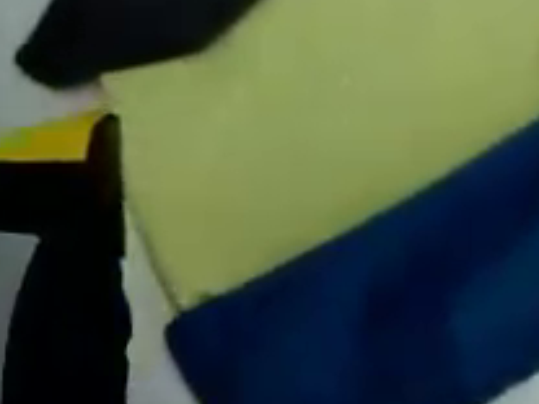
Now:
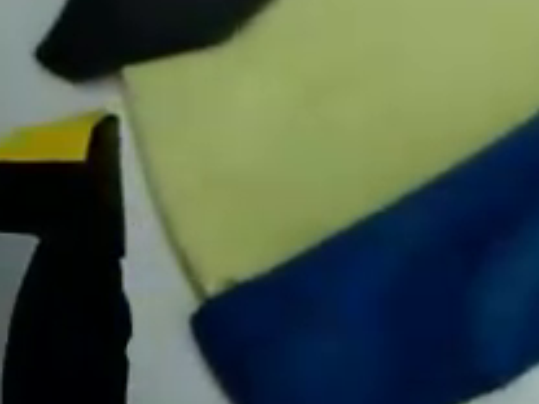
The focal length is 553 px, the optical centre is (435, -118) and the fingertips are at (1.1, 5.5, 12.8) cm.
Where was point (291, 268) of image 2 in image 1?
[268, 282]
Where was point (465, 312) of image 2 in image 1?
[445, 328]
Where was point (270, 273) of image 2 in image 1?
[245, 287]
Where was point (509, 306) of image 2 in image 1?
[490, 324]
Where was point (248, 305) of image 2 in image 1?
[223, 319]
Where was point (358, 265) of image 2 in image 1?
[337, 280]
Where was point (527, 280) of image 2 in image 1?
[510, 298]
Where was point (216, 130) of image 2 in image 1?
[196, 140]
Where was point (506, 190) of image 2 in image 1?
[490, 206]
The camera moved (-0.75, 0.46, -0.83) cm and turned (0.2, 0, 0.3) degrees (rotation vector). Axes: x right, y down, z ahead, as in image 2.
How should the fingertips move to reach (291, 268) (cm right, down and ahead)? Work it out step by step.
Same point in image 1: (268, 282)
Lens distortion: too large to triangulate
Depth by eye ≈ 17.8 cm
Right of the camera ≈ -5.8 cm
Down from the camera ≈ 15.6 cm
From the fingertips = (right, down, depth) − fingertips = (-5.8, 15.6, 17.8) − (1.1, 5.5, 12.8) = (-6.9, 10.1, 5.0) cm
Is that point where the fingertips would close? no
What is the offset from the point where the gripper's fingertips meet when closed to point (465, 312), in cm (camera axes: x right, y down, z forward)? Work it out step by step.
Same point in image 1: (445, 328)
Lens distortion: too large to triangulate
Depth by eye ≈ 17.5 cm
Right of the camera ≈ 1.2 cm
Down from the camera ≈ 17.6 cm
From the fingertips = (right, down, depth) − fingertips = (1.2, 17.6, 17.5) − (1.1, 5.5, 12.8) = (0.1, 12.1, 4.7) cm
Is that point where the fingertips would close? no
